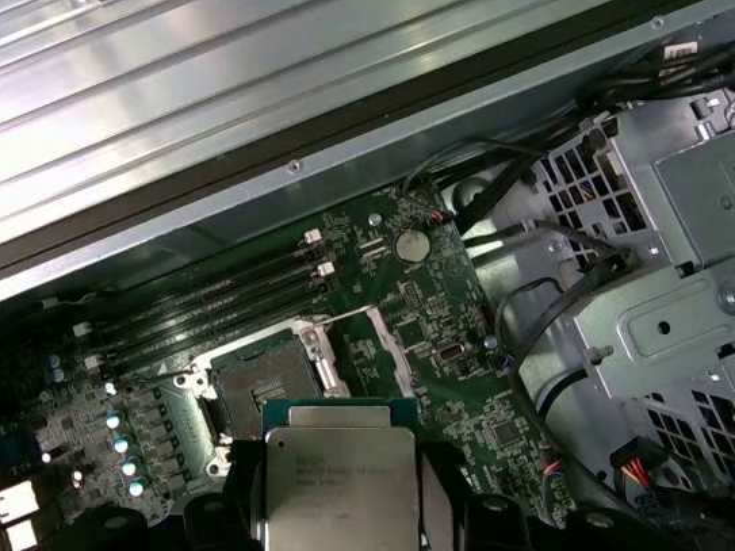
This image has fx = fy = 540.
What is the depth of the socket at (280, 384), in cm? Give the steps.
Actual size ~ 5.7 cm
Edges: (223, 409), (312, 371)
Size in pixels = sqrt((312 - 223)**2 + (409 - 371)**2) = 97 px
Distance = focal length * actual size / size in pixels = 540 * 5.7 / 97 = 31.7 cm
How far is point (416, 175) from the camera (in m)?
0.30
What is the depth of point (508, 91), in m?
0.19
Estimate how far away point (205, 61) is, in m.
0.38
